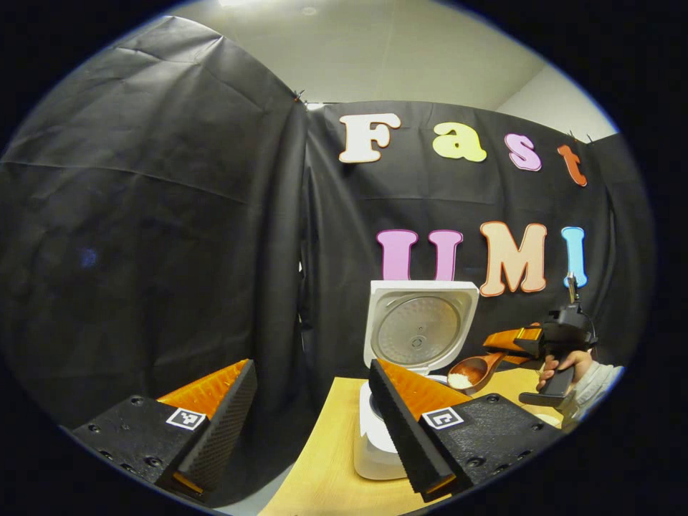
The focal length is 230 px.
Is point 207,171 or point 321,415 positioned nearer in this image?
point 207,171

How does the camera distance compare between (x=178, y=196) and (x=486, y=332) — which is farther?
(x=486, y=332)

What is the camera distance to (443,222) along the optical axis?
0.804 metres

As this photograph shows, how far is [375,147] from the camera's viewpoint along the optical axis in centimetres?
89.0

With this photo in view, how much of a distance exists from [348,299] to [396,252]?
0.270 m

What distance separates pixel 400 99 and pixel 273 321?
4.401 feet

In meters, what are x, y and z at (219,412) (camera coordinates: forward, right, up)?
(0.070, -0.053, -0.081)

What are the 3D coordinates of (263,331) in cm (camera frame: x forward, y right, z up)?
(64.4, -24.5, -26.1)

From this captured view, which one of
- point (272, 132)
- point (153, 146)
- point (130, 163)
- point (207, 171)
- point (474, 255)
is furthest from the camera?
point (474, 255)

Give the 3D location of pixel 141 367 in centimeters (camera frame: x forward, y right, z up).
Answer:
(22.8, -33.4, -21.5)

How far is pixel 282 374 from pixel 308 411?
344 mm

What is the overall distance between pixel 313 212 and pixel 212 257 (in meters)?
0.493

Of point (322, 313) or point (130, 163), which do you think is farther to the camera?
point (322, 313)

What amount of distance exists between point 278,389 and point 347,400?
257 mm

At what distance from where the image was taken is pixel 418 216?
0.831 m

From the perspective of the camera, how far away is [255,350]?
1.960ft

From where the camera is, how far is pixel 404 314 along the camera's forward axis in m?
0.440

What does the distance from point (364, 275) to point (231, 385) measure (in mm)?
768

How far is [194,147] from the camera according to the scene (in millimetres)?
342

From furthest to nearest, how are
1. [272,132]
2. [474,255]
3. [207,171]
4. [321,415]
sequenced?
[474,255], [272,132], [321,415], [207,171]

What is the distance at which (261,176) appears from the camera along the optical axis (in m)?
0.617

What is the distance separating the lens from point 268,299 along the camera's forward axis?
0.670 metres

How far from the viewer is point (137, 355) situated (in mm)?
228
